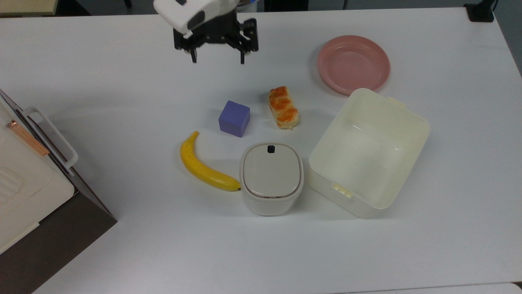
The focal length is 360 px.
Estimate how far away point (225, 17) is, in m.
0.562
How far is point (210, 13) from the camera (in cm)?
52.6
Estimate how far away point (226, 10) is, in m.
0.540
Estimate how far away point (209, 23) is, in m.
0.565
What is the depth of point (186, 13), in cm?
50.5
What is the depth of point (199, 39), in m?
0.634
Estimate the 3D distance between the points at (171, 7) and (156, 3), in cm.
2.6
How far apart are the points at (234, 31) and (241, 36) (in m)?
0.044
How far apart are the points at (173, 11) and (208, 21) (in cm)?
6.9
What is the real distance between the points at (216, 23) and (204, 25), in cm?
2.1
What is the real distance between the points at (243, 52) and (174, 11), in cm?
18.9
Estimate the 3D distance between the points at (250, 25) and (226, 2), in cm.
10.1
